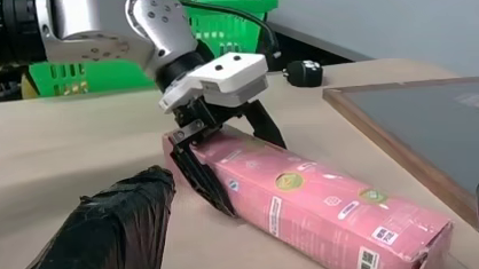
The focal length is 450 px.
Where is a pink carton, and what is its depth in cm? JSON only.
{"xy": [386, 244], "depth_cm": 28.9}
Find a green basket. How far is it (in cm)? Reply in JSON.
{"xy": [226, 32], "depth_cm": 69.2}
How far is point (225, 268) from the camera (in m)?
0.31
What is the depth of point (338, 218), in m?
0.31
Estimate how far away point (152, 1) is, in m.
0.37
